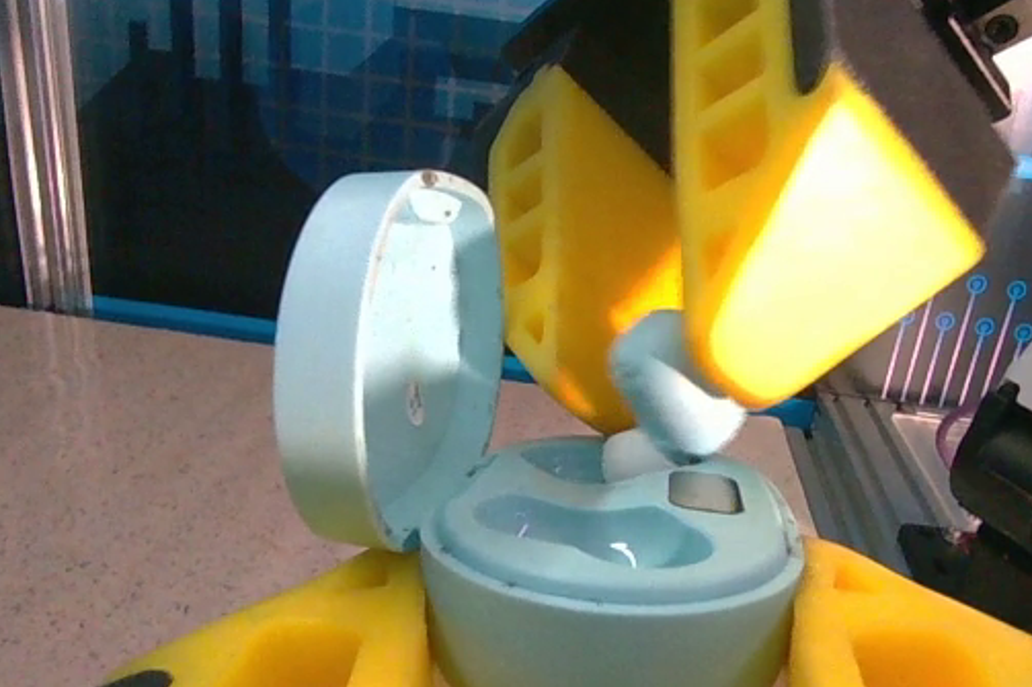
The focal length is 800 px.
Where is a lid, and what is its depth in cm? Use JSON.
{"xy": [390, 302], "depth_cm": 9.1}
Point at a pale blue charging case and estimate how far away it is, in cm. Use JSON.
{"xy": [610, 620], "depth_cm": 6.4}
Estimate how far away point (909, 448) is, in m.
0.665
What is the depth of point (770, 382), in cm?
9.7
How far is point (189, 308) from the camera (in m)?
0.769
